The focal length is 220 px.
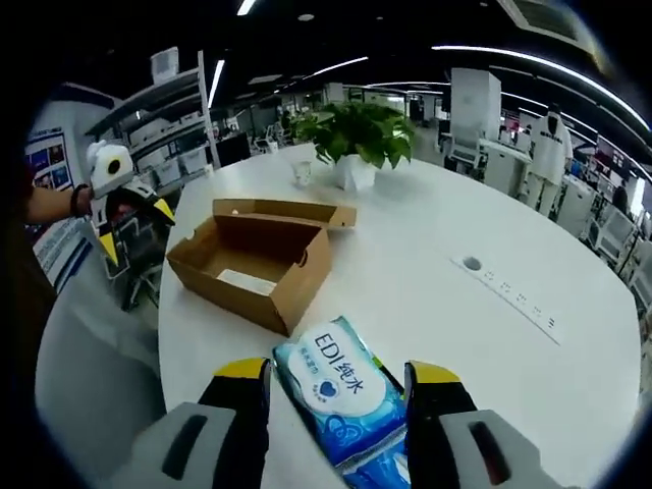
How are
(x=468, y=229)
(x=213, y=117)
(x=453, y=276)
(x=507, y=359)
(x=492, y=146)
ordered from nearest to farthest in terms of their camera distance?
(x=507, y=359), (x=453, y=276), (x=468, y=229), (x=492, y=146), (x=213, y=117)

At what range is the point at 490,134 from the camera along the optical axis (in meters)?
3.417

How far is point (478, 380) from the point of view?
206 millimetres

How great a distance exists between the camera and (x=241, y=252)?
45.1cm

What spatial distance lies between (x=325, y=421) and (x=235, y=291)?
0.643 ft

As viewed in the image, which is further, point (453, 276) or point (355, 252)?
point (355, 252)

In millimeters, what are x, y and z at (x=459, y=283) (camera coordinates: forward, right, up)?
(339, 218, -37)

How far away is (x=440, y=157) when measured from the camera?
3.809 meters

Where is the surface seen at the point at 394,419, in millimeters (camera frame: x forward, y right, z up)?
(154, 52, -142)

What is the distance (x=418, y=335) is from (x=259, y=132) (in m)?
6.688

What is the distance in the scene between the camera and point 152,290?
1.448m

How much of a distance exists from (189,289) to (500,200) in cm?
100.6

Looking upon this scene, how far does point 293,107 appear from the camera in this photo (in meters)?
5.001

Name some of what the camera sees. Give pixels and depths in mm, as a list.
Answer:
- socket strip (509, 285): 319 mm
- box (255, 250): 443 mm
- pack (331, 381): 175 mm

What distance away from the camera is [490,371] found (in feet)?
0.692

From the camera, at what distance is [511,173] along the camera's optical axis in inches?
76.11

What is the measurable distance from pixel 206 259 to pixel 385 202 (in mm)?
499

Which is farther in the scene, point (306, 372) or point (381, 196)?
point (381, 196)
